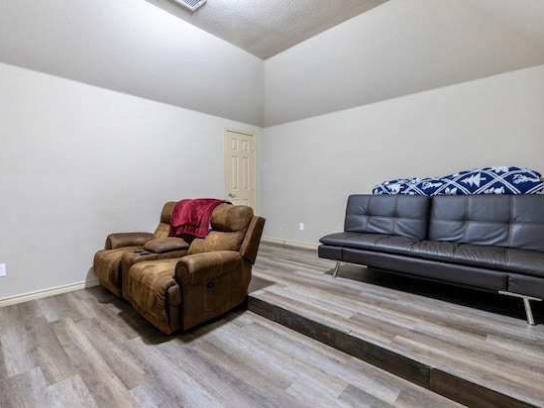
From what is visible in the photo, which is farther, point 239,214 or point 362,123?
point 362,123

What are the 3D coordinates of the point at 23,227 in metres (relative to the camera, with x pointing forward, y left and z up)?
(2.55, 2.45, -0.23)

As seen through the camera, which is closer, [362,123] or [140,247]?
[140,247]

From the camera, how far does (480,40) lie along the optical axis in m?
2.57

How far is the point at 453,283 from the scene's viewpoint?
2.13 m

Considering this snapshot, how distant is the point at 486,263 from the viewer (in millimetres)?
1991

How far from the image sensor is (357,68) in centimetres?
332

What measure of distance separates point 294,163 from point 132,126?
103 inches

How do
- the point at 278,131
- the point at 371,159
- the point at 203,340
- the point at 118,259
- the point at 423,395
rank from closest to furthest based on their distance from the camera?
the point at 423,395 < the point at 203,340 < the point at 118,259 < the point at 371,159 < the point at 278,131

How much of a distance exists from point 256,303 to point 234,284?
28 cm

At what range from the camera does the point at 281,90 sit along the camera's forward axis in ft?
13.7

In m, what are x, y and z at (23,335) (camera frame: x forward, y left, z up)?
(1.96, 1.88, -0.99)

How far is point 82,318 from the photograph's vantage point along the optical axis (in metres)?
2.22

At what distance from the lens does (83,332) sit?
2.00m

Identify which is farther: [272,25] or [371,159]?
[371,159]

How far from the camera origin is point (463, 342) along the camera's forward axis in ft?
5.45

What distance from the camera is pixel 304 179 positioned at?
459 centimetres

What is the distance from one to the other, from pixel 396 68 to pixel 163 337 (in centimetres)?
368

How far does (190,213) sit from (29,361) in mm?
1701

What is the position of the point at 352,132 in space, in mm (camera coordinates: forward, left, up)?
(3975, -1221, 1097)

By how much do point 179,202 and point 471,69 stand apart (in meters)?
3.63

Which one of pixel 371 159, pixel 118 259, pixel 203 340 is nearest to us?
pixel 203 340

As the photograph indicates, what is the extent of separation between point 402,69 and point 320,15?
3.85 ft
